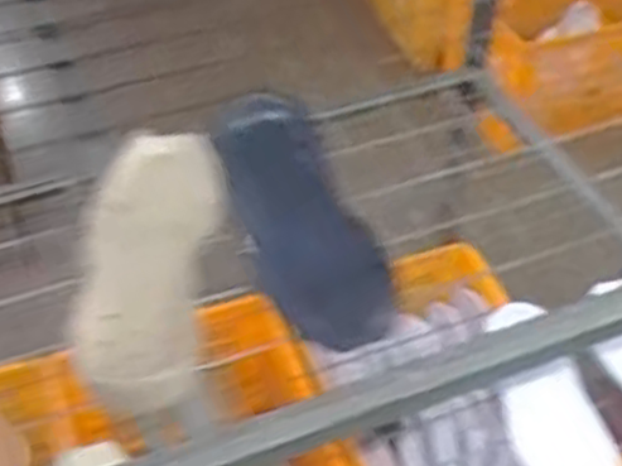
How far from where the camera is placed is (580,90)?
8.122 feet

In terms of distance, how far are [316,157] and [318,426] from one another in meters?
0.28

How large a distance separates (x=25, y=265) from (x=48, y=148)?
186mm

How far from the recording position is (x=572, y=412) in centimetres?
116.9

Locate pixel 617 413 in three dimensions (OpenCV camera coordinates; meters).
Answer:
(0.389, 0.229, 1.150)

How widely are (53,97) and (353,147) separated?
0.34 m

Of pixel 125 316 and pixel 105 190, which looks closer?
pixel 125 316

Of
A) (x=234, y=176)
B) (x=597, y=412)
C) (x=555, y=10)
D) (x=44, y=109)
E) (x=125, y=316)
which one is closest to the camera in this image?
(x=125, y=316)

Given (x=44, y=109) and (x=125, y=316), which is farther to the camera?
(x=44, y=109)

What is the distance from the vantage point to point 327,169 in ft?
2.74

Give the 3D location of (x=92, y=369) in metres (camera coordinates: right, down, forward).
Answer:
(-0.162, 0.101, 0.670)

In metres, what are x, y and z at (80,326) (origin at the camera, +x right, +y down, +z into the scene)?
(-0.180, 0.073, 0.704)

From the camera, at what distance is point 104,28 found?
106.7cm

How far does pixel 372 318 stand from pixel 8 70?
0.60m

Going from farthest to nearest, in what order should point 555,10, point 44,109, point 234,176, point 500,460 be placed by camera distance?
point 555,10 > point 500,460 > point 44,109 > point 234,176

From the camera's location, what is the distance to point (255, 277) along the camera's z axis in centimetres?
74.0

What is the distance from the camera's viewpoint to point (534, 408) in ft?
3.85

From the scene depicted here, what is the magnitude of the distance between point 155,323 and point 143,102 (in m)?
0.45

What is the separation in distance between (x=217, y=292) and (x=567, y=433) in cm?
62.5

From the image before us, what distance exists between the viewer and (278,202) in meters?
0.80

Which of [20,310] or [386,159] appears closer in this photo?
[20,310]

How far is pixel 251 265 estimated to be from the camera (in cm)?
74.6

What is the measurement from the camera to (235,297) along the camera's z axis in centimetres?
70.8
